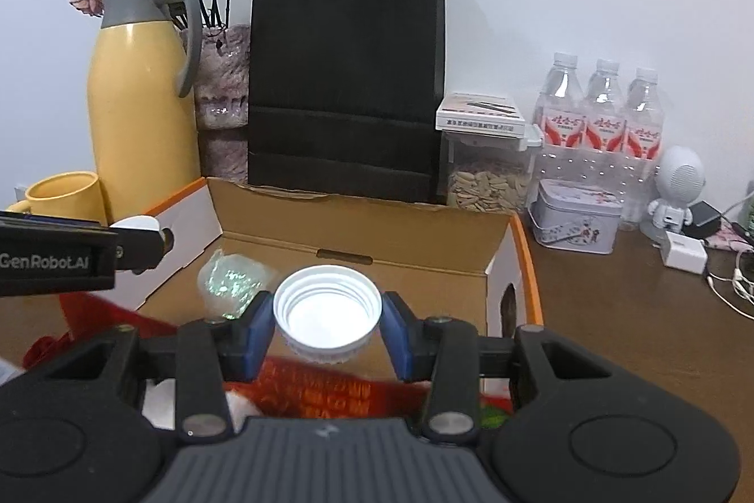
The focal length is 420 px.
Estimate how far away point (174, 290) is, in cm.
37.3
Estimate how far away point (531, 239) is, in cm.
47.9
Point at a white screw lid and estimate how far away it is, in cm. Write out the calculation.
Pixel: (327, 311)
Edge pixels: (328, 264), (328, 362)
Apparent size = 362 - 264 = 98 px
Actual size: about 3.3 cm
Depth = focal length * actual size / apparent size = 420 * 3.3 / 98 = 14.1 cm
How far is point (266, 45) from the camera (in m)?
0.533
